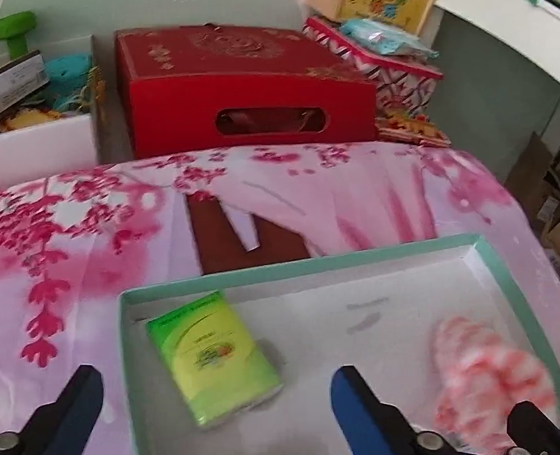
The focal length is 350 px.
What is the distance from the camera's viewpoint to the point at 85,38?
45.1 centimetres

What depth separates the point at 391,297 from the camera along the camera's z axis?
0.244 meters

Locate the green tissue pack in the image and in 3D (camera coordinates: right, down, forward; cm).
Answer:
(214, 358), at (-3.2, 6.5, 16.3)

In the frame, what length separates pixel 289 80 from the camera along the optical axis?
402mm

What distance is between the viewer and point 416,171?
0.374 meters

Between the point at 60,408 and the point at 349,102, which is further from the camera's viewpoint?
the point at 349,102

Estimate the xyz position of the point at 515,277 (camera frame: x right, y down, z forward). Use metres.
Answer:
(0.246, 0.039, 0.300)

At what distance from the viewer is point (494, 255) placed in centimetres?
27.0

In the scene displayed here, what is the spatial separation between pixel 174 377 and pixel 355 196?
22.5cm

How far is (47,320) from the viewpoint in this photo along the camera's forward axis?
175mm

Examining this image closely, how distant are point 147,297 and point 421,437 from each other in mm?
153

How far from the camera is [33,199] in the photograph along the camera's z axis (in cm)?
23.9

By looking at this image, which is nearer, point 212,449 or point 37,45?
point 212,449

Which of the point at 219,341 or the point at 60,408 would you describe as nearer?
the point at 60,408

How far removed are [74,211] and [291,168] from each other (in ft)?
0.630

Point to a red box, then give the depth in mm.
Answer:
(245, 86), 381 mm

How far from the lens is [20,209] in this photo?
22.7 centimetres

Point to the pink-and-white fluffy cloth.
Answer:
(485, 382)

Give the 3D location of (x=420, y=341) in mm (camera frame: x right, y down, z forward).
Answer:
(102, 76, 225)

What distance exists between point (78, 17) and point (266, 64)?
0.323 metres
